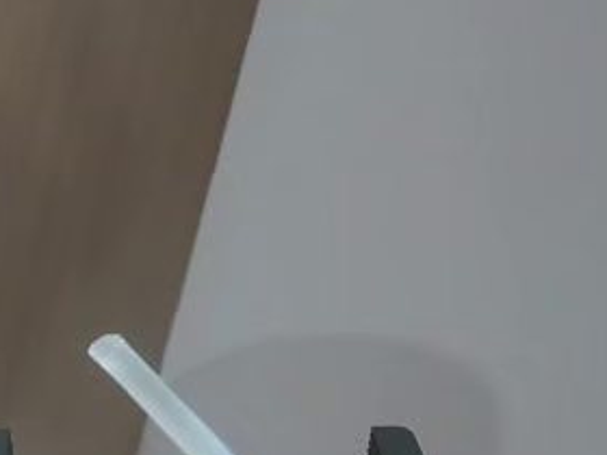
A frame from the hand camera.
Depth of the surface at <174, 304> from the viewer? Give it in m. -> Approximately 0.898 metres
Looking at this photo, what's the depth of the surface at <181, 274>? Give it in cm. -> Approximately 89.3 centimetres
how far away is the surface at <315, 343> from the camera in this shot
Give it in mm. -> Approximately 850 millimetres
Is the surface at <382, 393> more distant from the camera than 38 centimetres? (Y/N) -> Y
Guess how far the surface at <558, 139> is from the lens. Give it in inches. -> Approximately 30.3 inches
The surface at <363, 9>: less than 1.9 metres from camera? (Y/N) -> Y
